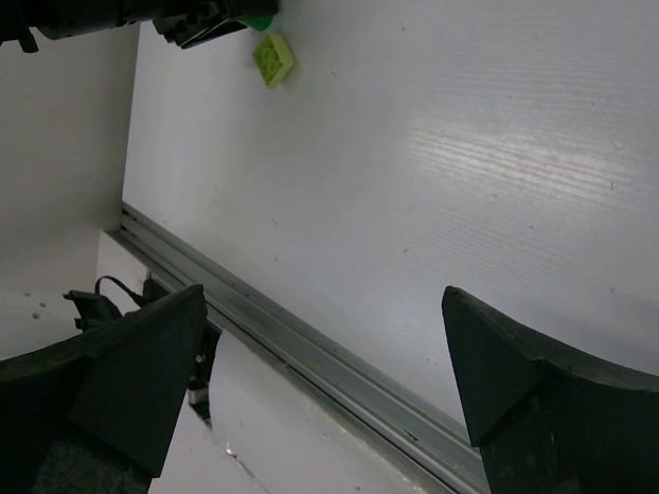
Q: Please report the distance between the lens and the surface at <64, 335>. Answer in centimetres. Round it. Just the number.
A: 45
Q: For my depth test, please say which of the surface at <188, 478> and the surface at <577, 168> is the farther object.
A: surface at <188, 478>
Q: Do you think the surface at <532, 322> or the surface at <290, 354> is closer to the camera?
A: surface at <532, 322>
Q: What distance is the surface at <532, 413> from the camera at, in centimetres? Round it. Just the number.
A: 8
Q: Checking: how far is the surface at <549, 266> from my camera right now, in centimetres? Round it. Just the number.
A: 27
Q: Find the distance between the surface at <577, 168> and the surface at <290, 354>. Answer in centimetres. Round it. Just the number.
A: 32
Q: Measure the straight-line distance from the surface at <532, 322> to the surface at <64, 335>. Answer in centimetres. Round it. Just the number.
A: 45
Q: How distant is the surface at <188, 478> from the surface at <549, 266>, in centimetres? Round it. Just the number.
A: 58
